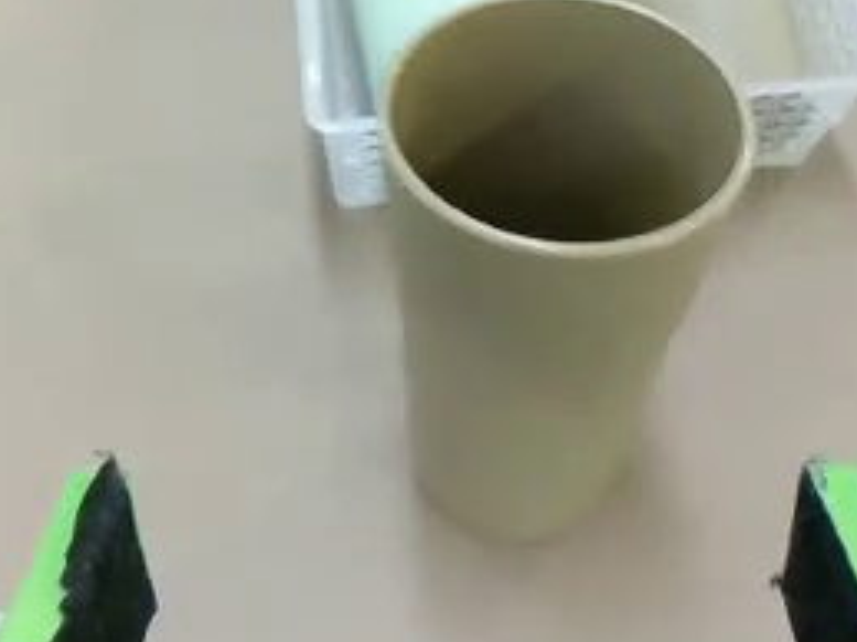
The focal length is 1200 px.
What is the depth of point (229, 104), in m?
0.496
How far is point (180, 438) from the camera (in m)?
0.384
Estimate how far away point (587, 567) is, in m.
0.357
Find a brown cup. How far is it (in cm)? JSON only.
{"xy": [570, 143], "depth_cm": 32.5}
